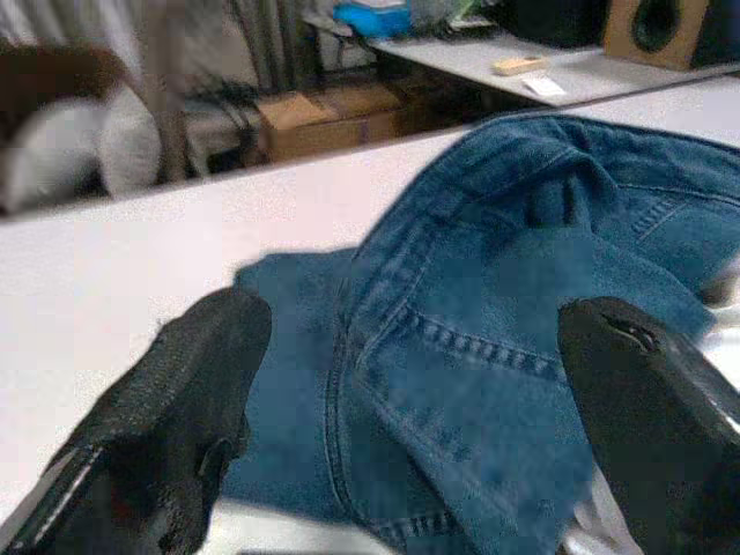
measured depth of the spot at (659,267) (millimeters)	210
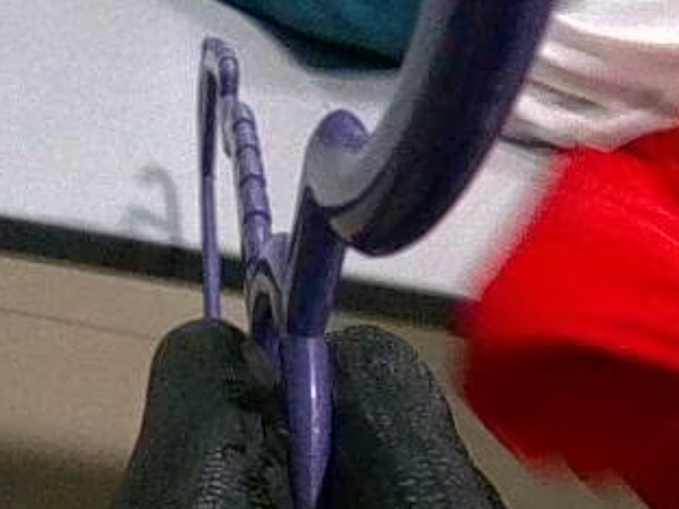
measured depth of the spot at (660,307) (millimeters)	288
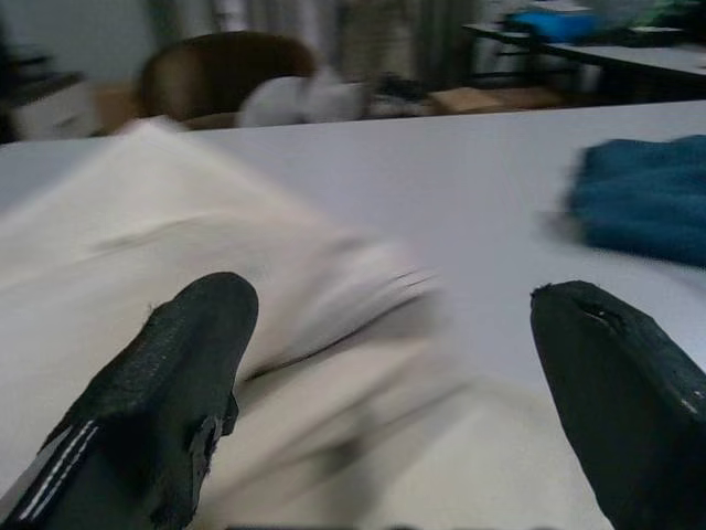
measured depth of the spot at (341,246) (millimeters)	218
